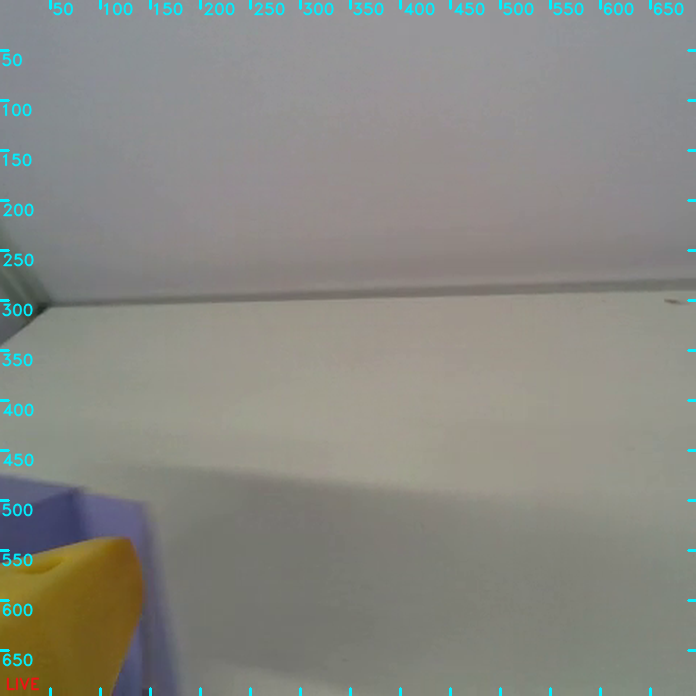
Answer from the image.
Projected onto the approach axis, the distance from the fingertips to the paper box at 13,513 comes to seven centimetres.
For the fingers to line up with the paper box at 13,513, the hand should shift fourteen centimetres left.
